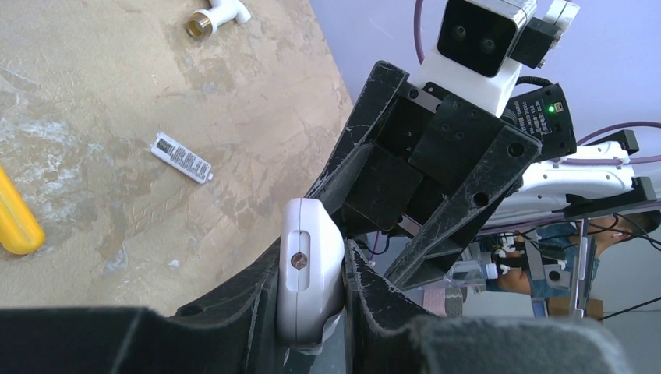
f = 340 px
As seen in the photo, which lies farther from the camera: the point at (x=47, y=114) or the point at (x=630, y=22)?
The point at (x=630, y=22)
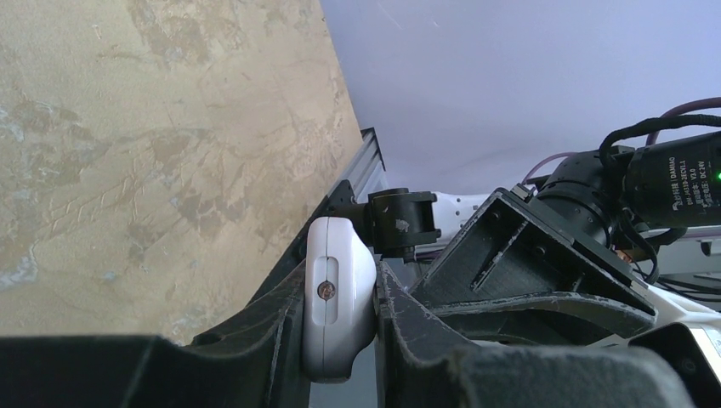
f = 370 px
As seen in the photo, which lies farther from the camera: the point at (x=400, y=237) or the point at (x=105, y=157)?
The point at (x=400, y=237)
